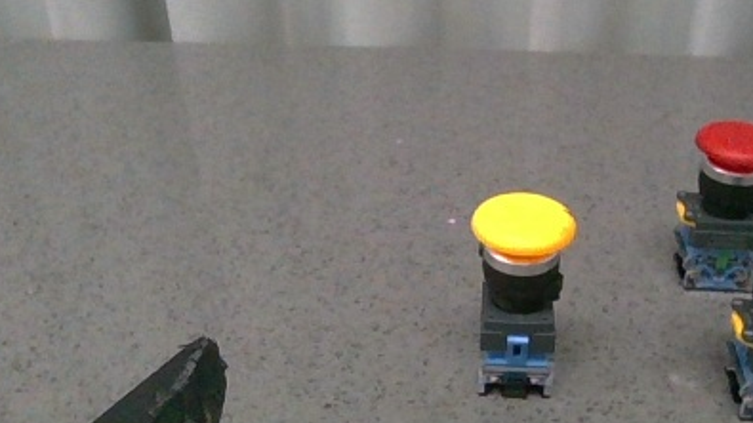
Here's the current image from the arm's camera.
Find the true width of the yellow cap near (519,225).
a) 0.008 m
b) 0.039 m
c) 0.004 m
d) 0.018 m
b) 0.039 m

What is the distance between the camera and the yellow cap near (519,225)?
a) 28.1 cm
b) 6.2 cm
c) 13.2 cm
a) 28.1 cm

